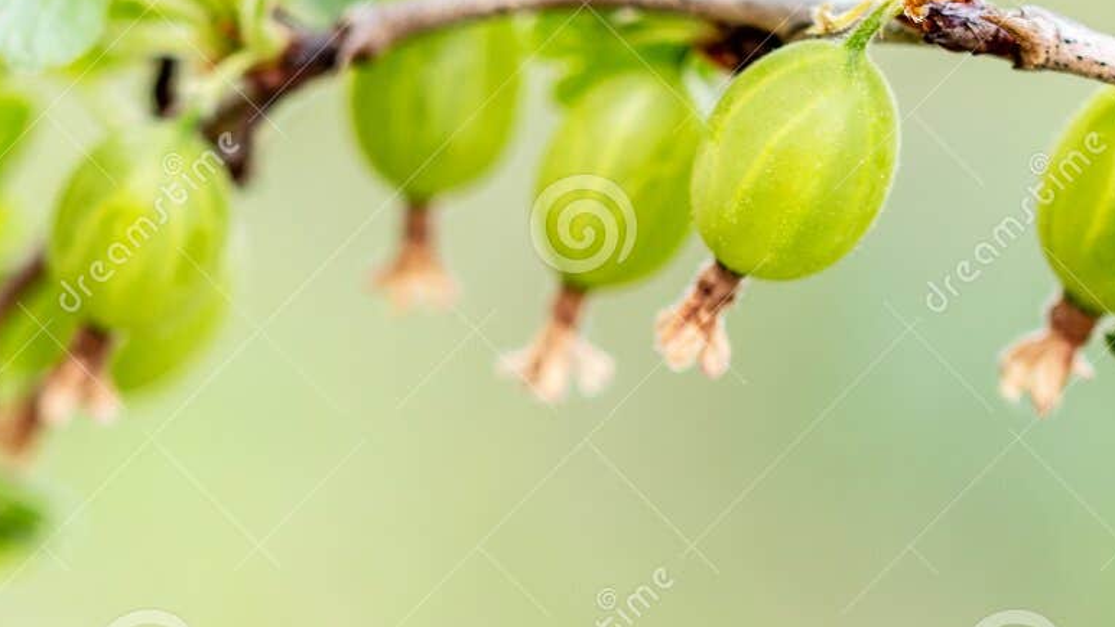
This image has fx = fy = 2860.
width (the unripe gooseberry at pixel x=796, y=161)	0.4 in
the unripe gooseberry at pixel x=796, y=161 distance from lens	6.6 in
